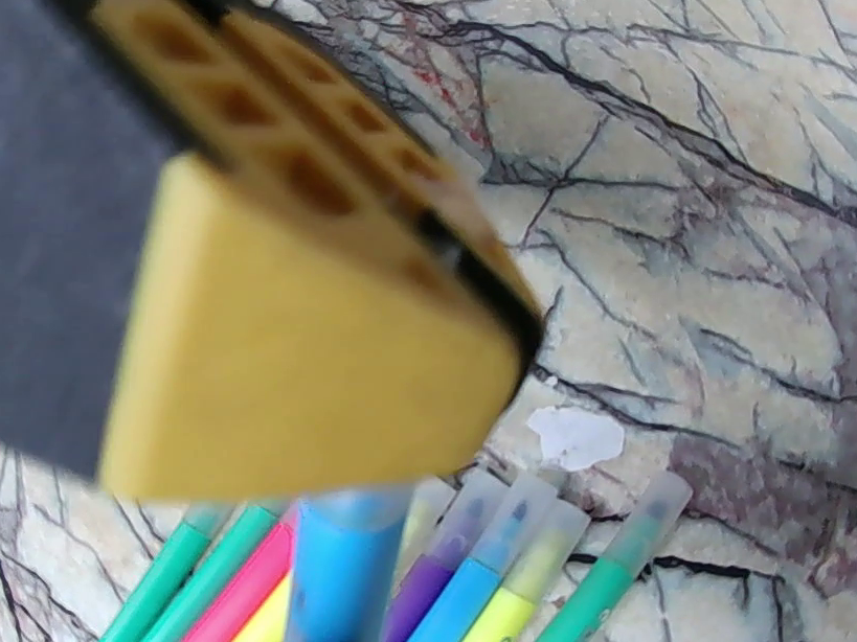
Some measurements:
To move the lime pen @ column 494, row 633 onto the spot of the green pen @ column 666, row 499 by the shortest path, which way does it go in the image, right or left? right
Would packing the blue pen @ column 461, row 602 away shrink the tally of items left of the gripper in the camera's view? no
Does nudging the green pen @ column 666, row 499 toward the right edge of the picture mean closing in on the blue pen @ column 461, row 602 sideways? no
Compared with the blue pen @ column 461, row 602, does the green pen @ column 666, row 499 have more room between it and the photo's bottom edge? yes
